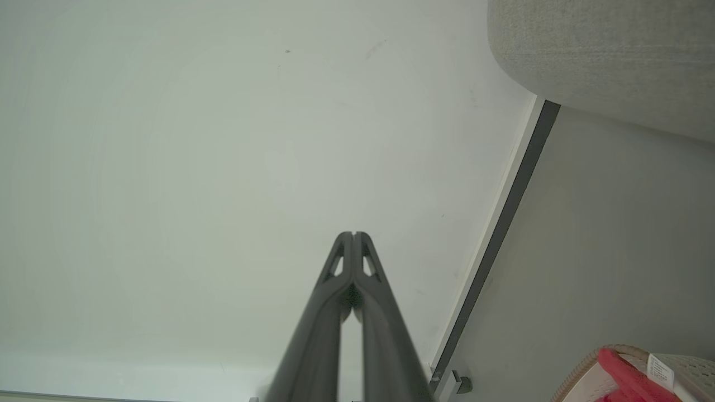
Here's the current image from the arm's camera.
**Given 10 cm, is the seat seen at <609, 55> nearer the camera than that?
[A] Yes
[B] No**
[B] No

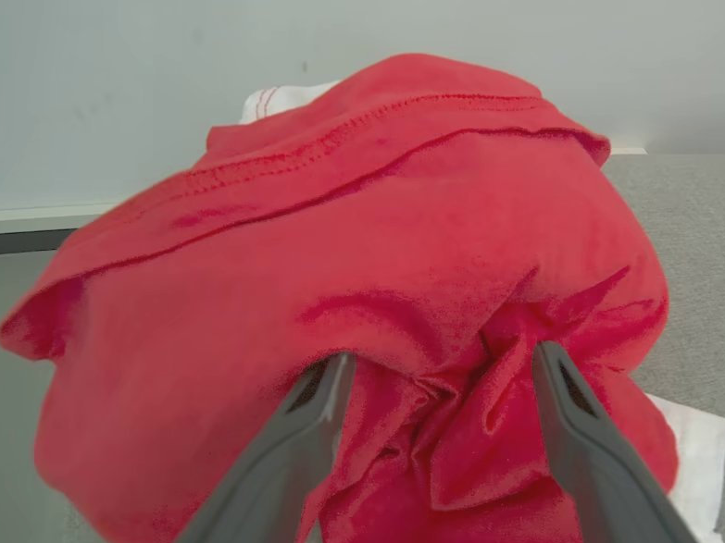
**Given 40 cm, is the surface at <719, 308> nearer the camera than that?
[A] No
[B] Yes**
[B] Yes

